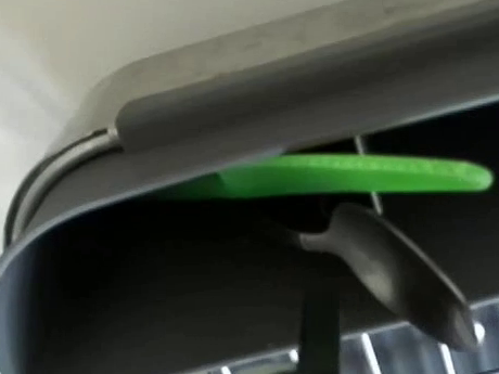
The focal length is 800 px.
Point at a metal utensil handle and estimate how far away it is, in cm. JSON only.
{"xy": [394, 272], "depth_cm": 18.0}
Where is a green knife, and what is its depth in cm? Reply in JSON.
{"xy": [349, 176], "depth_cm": 17.8}
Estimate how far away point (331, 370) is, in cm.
13.2
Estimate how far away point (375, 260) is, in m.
0.183
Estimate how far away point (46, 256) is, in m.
0.216
